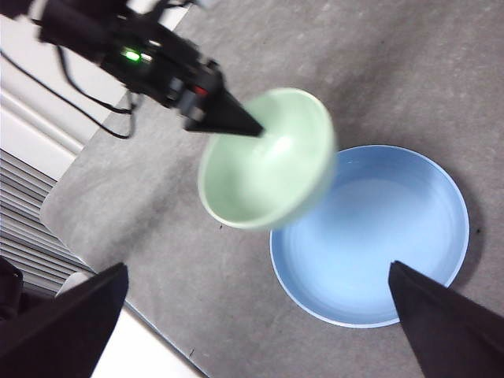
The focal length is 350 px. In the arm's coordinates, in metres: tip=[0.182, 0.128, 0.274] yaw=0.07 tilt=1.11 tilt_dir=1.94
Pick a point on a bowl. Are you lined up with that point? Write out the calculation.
Bowl: at (263, 157)
Going straight down, the gripper lands: below the image
Gap right in the image ≈ -0.086 m
Gap up in the image ≈ 0.217 m
Image right, in the arm's axes = (cos(yaw), sin(yaw)) = (cos(0.07), sin(0.07)) = (0.998, 0.070)
Image up, in the arm's axes = (-sin(yaw), cos(yaw)) = (-0.070, 0.998)
Move = gap right × image right + gap up × image up = -0.086 × (0.998, 0.070) + 0.217 × (-0.070, 0.998) = (-0.101, 0.211) m
New position = tip + move = (0.182, 0.128) + (-0.101, 0.211) = (0.081, 0.339) m
Length of the move = √((-0.101)² + 0.211²) = 0.234 m
Lined up (within 0.02 m)? 0.234 ≥ 0.02, so no
